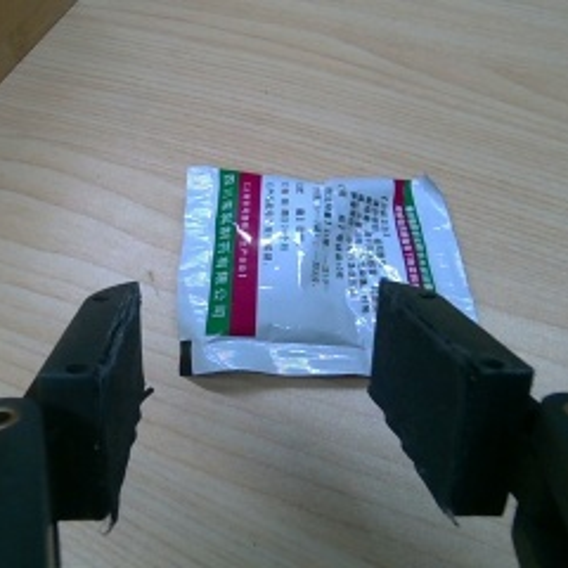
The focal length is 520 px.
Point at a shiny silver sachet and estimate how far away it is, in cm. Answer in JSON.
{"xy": [318, 268], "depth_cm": 14.6}
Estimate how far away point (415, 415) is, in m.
0.083
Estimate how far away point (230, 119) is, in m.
0.195
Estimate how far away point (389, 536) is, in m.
0.118
